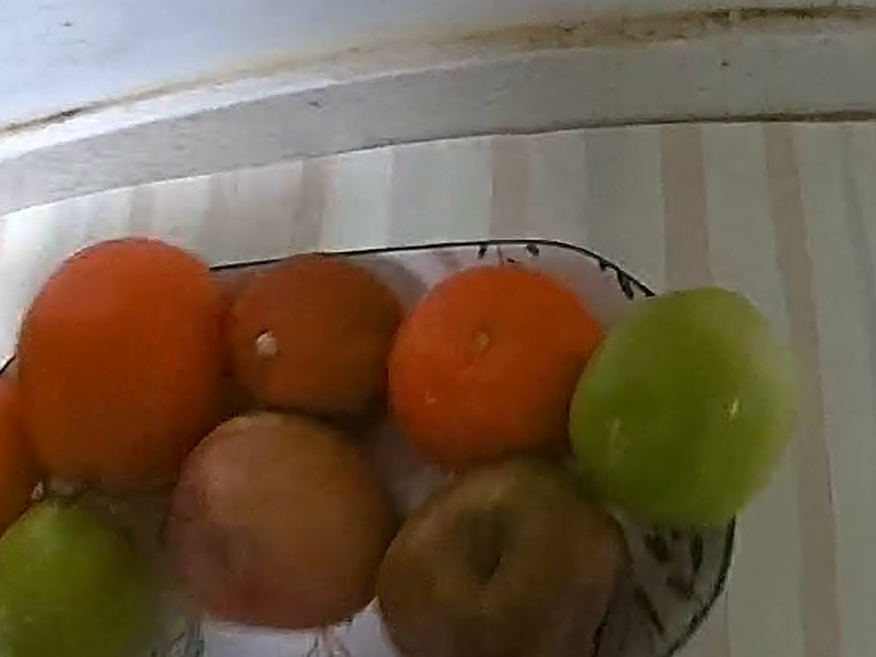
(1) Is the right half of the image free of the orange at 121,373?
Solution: yes
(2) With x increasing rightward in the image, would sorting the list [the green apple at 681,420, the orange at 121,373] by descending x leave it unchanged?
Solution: yes
